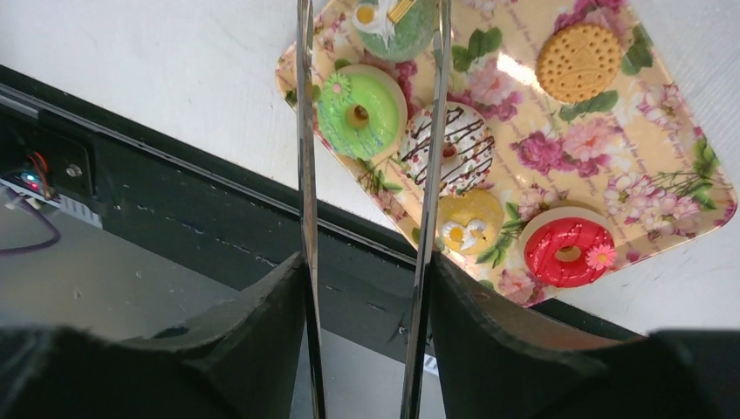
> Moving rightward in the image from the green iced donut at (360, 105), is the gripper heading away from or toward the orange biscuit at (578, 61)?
toward
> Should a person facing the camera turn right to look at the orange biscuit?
no
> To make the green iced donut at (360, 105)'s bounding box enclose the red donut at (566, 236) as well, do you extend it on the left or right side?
right
